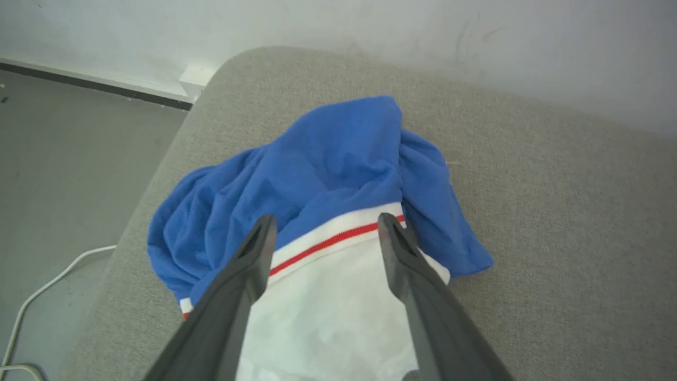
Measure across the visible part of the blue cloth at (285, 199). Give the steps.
True span ≈ 25.9 cm
Edge pixels: (155, 213), (449, 183)
Span in pixels = √((449 − 155)² + (213 − 183)²) = 296 px
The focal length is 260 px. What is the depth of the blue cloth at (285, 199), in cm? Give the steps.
Distance from the camera = focal length × true span ÷ span in pixels = 260 × 25.9 ÷ 296 = 22.8 cm
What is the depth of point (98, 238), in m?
0.604
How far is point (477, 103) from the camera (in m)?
0.327
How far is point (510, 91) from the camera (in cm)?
40.1
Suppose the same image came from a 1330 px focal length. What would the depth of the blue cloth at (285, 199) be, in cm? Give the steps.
Distance from the camera = focal length × true span ÷ span in pixels = 1330 × 25.9 ÷ 296 = 116.4 cm
